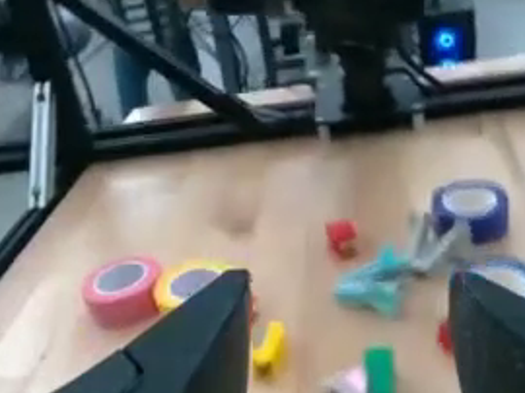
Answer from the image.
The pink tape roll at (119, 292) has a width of 55 mm.
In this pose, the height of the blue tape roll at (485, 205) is 25 mm.
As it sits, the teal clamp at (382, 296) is 20 mm tall.
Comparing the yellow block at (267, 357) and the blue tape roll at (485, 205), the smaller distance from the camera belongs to the yellow block.
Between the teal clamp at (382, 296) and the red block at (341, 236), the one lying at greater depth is the red block.
